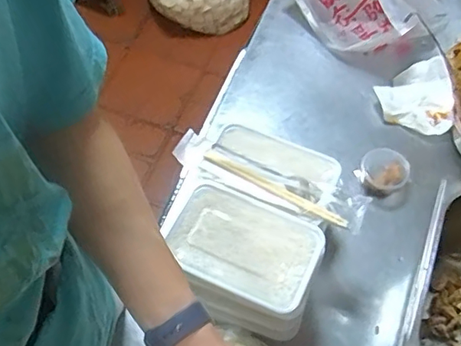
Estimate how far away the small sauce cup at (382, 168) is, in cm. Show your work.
Edges: (355, 172), (410, 172)
Actual size ≈ 8.1 cm
Apparent size = 410 - 355 = 55 px
Focal length ≈ 520 px
Distance = focal length * actual size / apparent size = 520 * 8.1 / 55 = 76.6 cm
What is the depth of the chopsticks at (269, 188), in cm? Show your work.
Edges: (206, 153), (347, 227)
Actual size ≈ 19.4 cm
Apparent size = sqrt((347 - 206)^2 + (227 - 153)^2) = 159 px
Distance = focal length * actual size / apparent size = 520 * 19.4 / 159 = 63.4 cm
